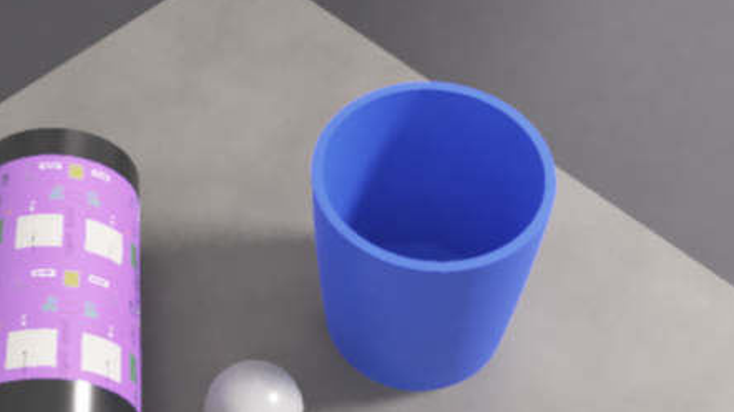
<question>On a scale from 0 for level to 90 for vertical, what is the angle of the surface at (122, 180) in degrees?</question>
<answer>61</answer>
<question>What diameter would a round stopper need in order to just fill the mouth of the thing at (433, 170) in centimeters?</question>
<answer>8.2</answer>
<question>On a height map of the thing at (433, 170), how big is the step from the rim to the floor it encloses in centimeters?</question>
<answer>9.4</answer>
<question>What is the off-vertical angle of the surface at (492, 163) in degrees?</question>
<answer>3</answer>
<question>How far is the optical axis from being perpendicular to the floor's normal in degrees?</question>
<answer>52</answer>
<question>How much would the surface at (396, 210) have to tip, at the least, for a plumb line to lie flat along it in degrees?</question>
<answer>5</answer>
